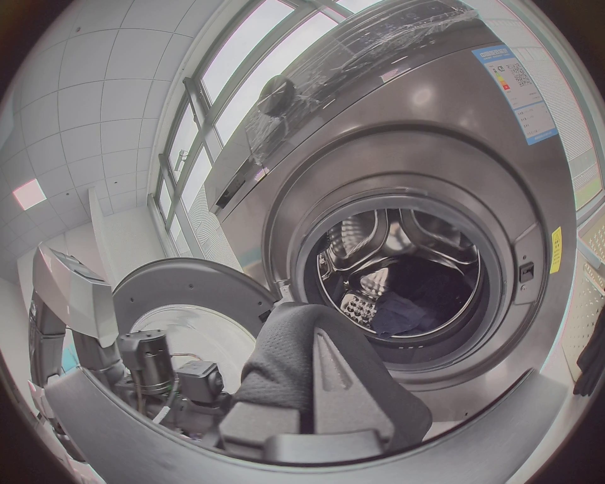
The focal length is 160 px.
[request] Can you tell me whether the point at x=383, y=130 or the point at x=359, y=175 is closer to the camera? Answer in JSON.
[reply] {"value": "point at x=383, y=130"}
[request] How far is the point at x=323, y=115 from where the picture was taken, in m? Round it. Answer in JSON.
[reply] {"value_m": 0.16}
[request] camera-to-point at x=220, y=213 minus camera-to-point at x=325, y=197, in m? Round it. Answer in JSON.
[reply] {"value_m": 0.14}
[request] Can you tell how far the point at x=180, y=123 is from the camera, in m? Round it. Answer in JSON.
[reply] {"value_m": 1.66}
[request] How far back from the lens is the point at x=276, y=129, in m? Round it. Answer in JSON.
[reply] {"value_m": 0.19}
[request] Please compute the straight-line distance between the point at x=359, y=175 and the point at x=220, y=213. Answer in m. Round it. Answer in JSON.
[reply] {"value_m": 0.31}
[request] Estimate the true distance between the point at x=180, y=123 and the point at x=276, y=129. Answer in m. Round it. Answer in JSON.
[reply] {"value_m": 2.73}
